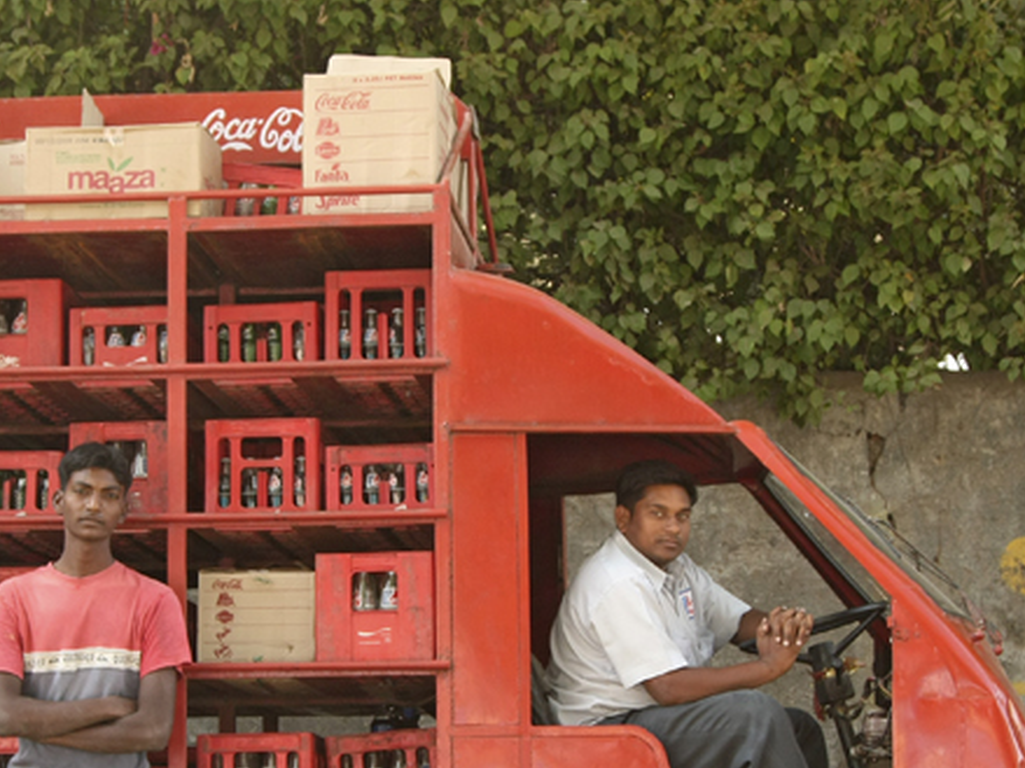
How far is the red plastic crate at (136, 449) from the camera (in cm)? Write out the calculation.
Endpoints: (69, 444), (167, 444)
Physical size ≈ 29.6 cm
Size in pixels = 167 − 69 = 98 px
Focal length ≈ 2040 px
Depth = focal length × physical size / size in pixels = 2040 × 29.6 / 98 = 616.2 cm
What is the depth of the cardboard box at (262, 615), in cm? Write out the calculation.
Endpoints: (196, 615), (315, 615)
Physical size ≈ 35.3 cm
Size in pixels = 315 − 196 = 119 px
Depth = focal length × physical size / size in pixels = 2040 × 35.3 / 119 = 605.1 cm
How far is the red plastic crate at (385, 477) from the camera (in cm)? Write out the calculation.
Endpoints: (324, 479), (433, 476)
Physical size ≈ 32.4 cm
Size in pixels = √((433 − 324)² + (479 − 476)²) = 109 px
Depth = focal length × physical size / size in pixels = 2040 × 32.4 / 109 = 606.4 cm
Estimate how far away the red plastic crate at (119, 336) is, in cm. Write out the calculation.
Endpoints: (68, 338), (168, 335)
Physical size ≈ 30.3 cm
Size in pixels = √((168 − 68)² + (338 − 335)²) = 100 px
Depth = focal length × physical size / size in pixels = 2040 × 30.3 / 100 = 618.1 cm
